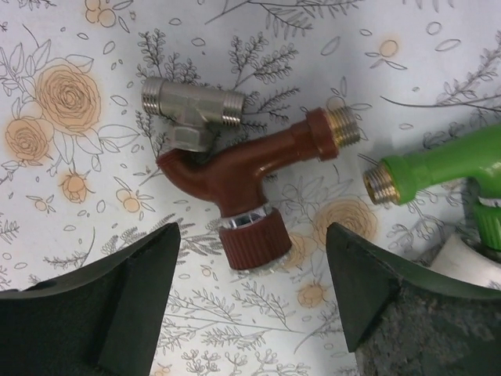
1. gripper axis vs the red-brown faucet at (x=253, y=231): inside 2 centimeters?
yes
